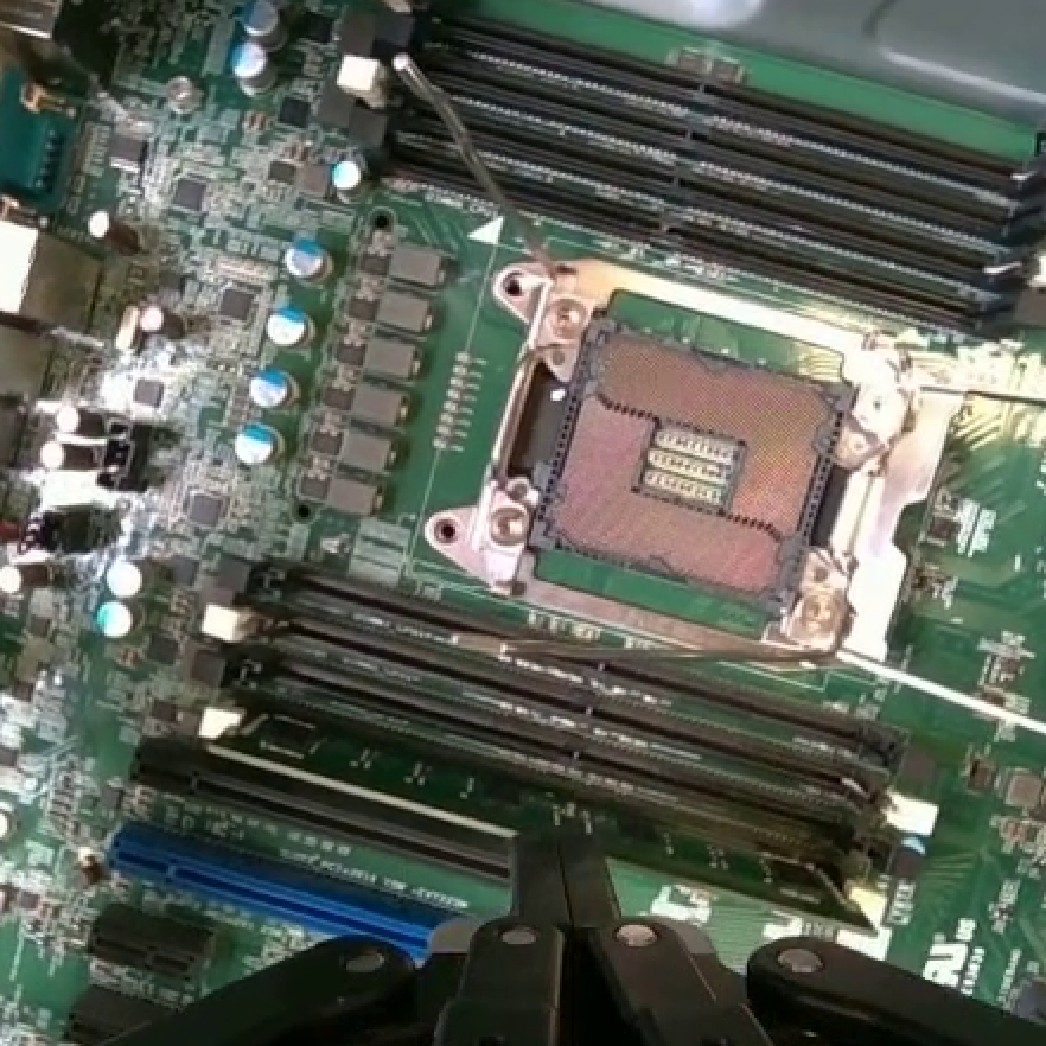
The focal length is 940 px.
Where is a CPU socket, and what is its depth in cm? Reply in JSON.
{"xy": [750, 482], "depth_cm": 20.4}
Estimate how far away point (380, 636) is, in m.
0.21
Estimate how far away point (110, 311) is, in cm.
20.9
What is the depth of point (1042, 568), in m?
0.20
